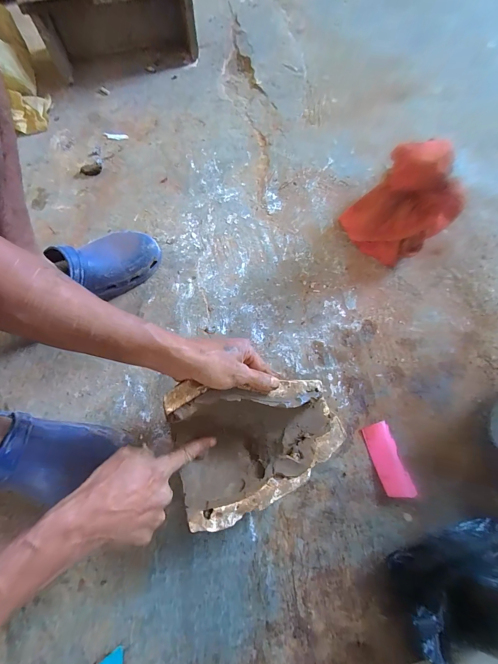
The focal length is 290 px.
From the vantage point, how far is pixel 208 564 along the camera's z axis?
0.403 meters

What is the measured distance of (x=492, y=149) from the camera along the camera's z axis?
629mm

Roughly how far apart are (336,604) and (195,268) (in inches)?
22.58

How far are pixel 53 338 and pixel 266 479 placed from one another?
31.0 centimetres

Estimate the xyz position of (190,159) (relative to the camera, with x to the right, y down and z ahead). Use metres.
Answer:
(-0.134, -0.393, 0.651)

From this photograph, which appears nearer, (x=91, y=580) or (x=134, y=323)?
(x=134, y=323)

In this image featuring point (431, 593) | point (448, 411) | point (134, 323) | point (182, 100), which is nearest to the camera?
point (134, 323)

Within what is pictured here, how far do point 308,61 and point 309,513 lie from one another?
1.004 m

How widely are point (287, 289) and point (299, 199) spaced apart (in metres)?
0.214

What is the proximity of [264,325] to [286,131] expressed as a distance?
0.480m

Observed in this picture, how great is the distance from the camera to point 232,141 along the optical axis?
66.7cm

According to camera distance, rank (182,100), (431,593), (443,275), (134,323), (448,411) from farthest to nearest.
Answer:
1. (182,100)
2. (443,275)
3. (448,411)
4. (431,593)
5. (134,323)

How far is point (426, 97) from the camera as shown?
2.256ft

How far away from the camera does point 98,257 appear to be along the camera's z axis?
501mm

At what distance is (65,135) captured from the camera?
679 millimetres

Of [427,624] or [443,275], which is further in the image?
[443,275]

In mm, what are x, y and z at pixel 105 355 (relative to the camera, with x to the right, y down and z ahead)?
(-162, 27, 324)

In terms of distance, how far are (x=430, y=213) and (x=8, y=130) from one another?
575mm

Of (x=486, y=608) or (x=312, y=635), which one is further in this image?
(x=312, y=635)

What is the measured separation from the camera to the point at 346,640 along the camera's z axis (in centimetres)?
37.7

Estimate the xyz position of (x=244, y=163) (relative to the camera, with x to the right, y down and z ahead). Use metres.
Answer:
(-0.009, -0.383, 0.648)

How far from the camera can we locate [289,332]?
20.32 inches

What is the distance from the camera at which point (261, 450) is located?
1.366ft
